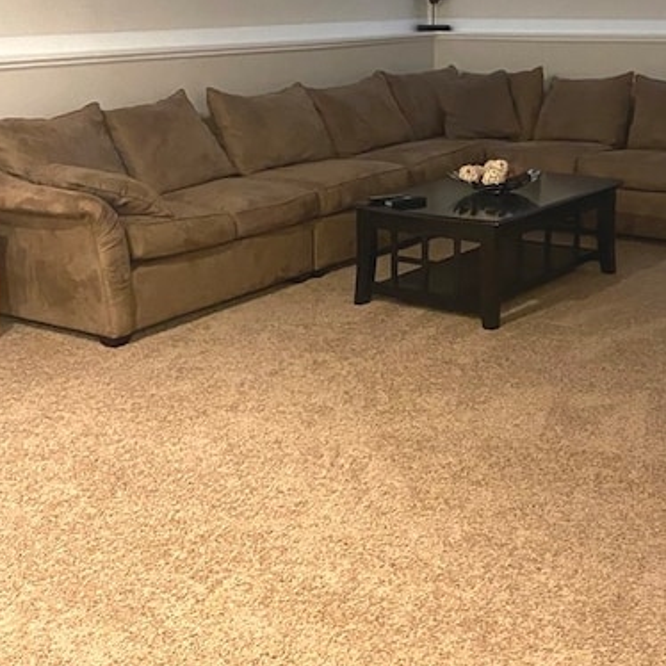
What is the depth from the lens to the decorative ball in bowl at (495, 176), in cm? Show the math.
Opposite edges: (451, 176), (539, 176)
True size across the line of sight ≈ 37.4 cm
Apparent size = 539 - 451 = 88 px
Focal length ≈ 1180 px
Depth = focal length * true size / apparent size = 1180 * 37.4 / 88 = 501.5 cm
